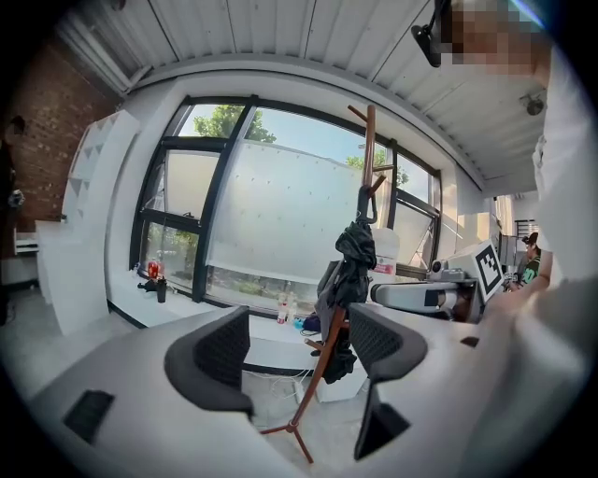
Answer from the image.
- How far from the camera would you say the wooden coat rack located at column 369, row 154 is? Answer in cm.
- About 40.1 cm.
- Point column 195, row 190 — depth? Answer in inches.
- About 47.4 in.
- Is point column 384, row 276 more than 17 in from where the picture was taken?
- Yes.
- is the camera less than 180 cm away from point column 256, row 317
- Yes.
